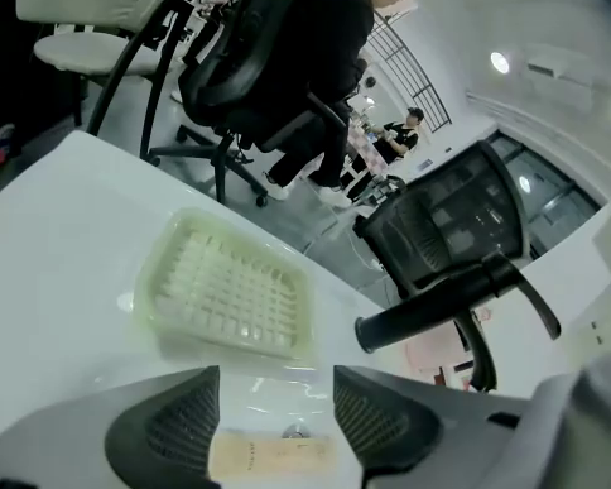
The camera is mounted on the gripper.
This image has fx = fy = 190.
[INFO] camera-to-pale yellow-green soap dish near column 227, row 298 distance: 0.120 m
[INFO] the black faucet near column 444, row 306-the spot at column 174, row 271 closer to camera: The spot at column 174, row 271
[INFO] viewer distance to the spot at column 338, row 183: 1.197 m
